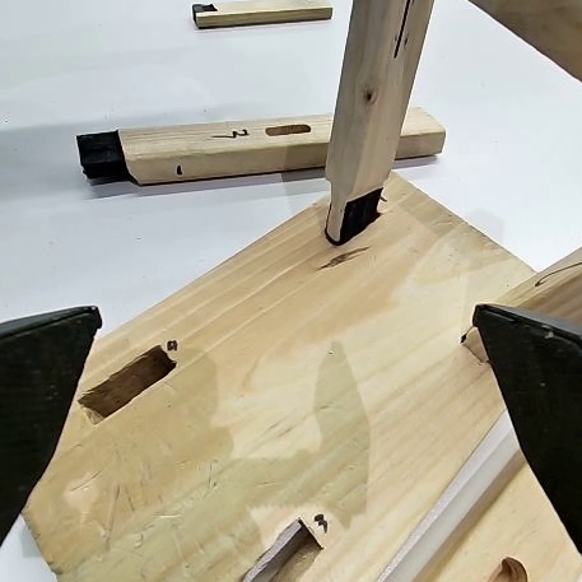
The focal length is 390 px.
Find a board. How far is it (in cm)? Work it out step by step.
Pixel: (322, 394)
Endpoints: (145, 313), (421, 517)
Span in pixels = √((421 − 145)² + (517 − 313)²) = 343 px
Physical span ≈ 14.3 cm
Depth = focal length × physical span / span in pixels = 390 × 14.3 / 343 = 16.3 cm
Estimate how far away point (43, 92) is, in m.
0.32
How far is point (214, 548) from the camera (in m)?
0.13
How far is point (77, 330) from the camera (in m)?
0.09
